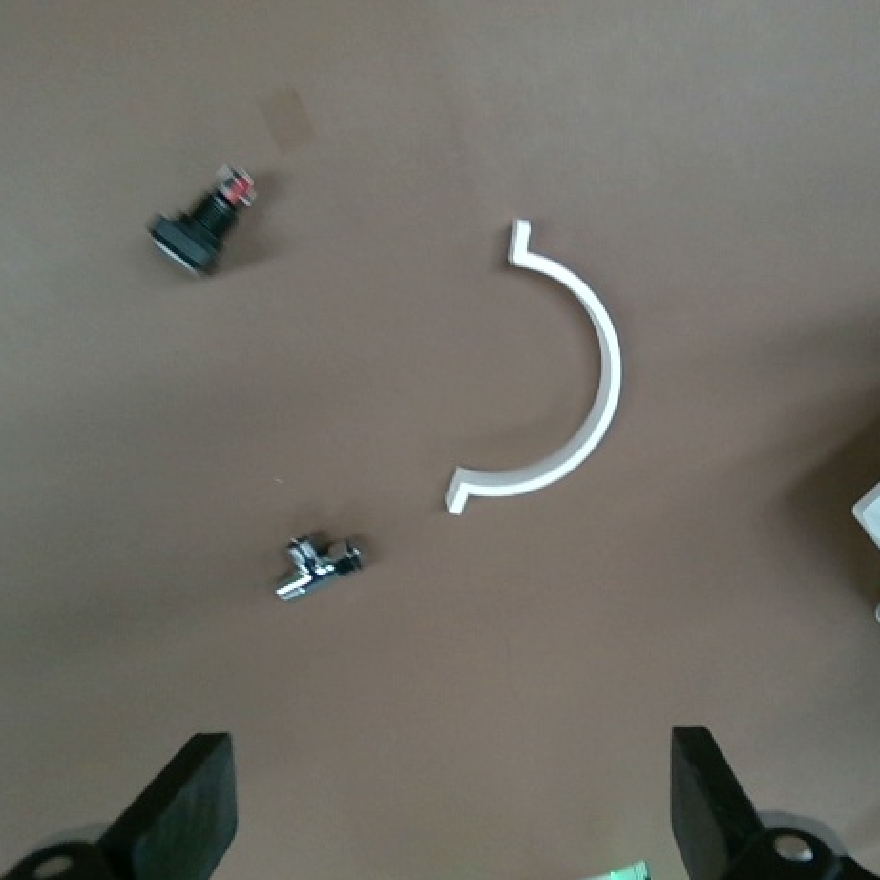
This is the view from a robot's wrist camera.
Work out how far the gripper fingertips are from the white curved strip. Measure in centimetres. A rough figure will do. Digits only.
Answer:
34
